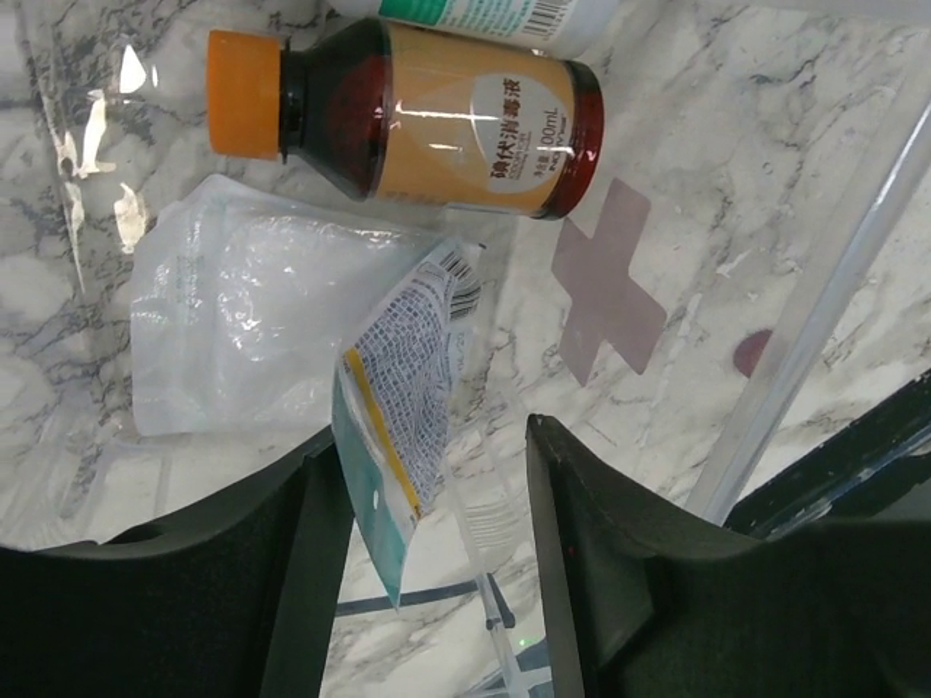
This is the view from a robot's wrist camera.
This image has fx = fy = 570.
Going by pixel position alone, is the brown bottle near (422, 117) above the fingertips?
Yes.

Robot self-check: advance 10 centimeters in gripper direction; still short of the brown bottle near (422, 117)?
No.

